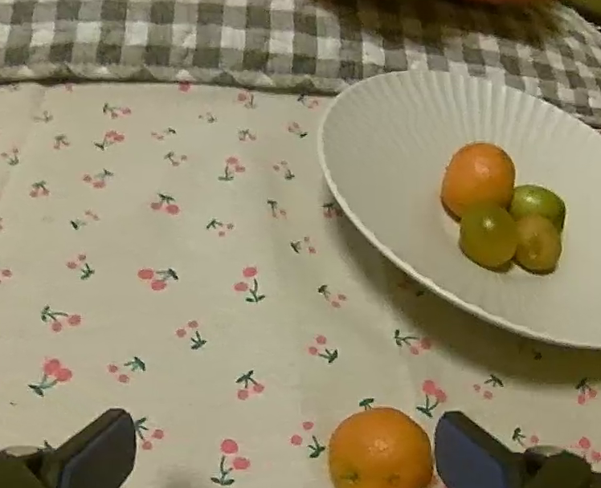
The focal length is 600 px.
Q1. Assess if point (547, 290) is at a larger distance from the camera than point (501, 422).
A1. yep

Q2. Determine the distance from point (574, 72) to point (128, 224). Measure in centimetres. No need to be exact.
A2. roughly 35 cm

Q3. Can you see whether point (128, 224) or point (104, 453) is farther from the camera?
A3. point (128, 224)

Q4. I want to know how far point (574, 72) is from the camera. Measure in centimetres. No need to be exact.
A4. roughly 42 cm

